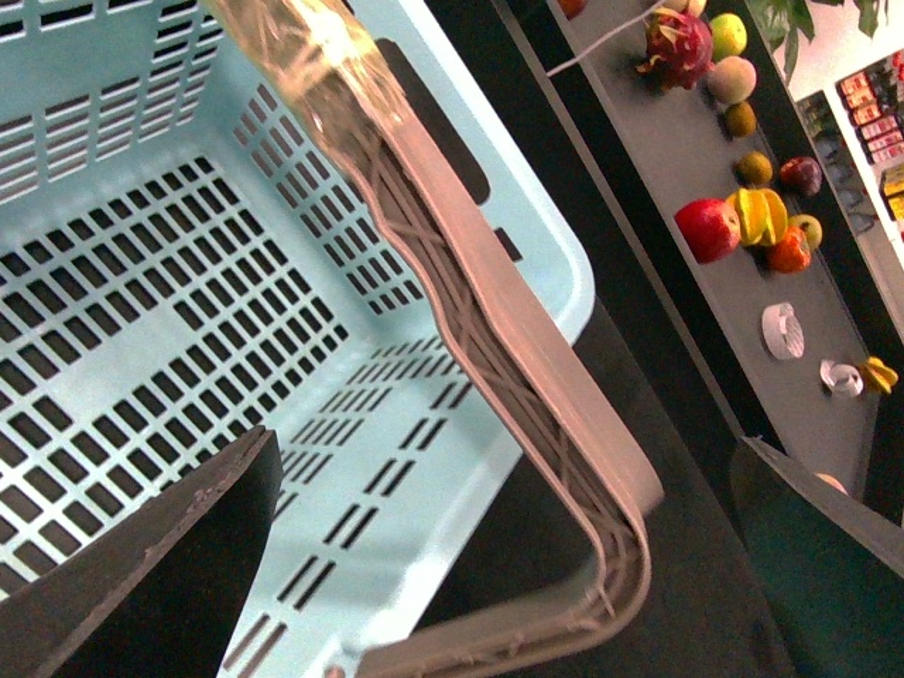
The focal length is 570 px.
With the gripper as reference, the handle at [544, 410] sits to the right.
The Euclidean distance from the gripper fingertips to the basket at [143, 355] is thirty-two centimetres.
